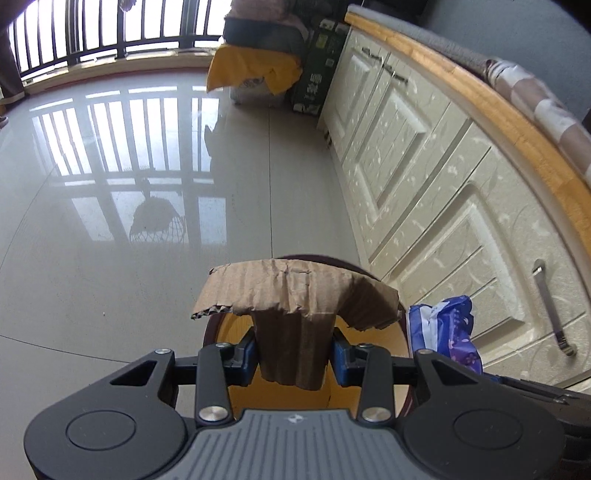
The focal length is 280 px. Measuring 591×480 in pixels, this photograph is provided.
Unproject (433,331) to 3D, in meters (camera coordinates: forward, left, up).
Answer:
(0.193, -0.108, -0.048)

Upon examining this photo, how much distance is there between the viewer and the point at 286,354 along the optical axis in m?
0.126

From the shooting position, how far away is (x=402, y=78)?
1.381ft

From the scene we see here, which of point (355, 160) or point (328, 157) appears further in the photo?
point (328, 157)

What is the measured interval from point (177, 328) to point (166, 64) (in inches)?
59.85

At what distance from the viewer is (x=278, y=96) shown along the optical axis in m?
0.960

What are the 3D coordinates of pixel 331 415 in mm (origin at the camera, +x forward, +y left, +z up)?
(61, -9, -36)

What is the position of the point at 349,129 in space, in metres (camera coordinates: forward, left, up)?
(0.712, -0.158, 0.404)

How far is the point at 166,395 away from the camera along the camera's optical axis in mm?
72

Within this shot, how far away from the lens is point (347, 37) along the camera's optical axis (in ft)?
2.197

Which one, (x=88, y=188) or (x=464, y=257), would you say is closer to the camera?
(x=464, y=257)

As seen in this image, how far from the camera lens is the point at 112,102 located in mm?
902

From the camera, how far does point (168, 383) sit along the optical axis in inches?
3.05

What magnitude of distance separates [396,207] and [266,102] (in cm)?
82.3

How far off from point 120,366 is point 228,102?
3.539ft

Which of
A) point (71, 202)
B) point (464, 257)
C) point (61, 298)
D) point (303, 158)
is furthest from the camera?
point (303, 158)

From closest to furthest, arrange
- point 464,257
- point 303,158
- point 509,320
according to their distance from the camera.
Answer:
point 509,320
point 464,257
point 303,158

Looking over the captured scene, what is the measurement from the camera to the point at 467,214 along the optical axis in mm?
312

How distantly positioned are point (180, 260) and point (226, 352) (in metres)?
0.533

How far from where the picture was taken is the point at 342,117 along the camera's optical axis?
0.752 meters

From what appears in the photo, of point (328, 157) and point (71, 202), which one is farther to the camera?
point (328, 157)

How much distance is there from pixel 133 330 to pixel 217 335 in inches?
12.70

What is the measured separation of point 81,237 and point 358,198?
71.5 centimetres
